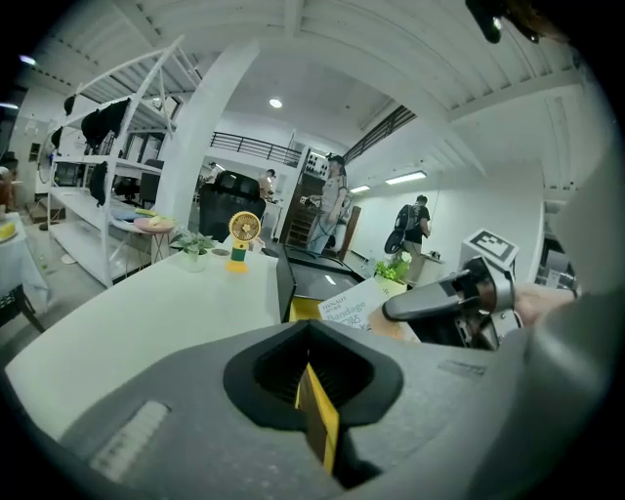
Looking at this photo, what's the depth of the bandage box at pixel (x=348, y=308), in cm? No need to be exact.
19cm
Roughly how far is the surface at (x=372, y=187) from the surface at (x=327, y=302) in the actual scene, in cm? No need to be exact.
563cm
please estimate depth for the surface at (x=279, y=227)
(in cm) No need to be exact.
304cm
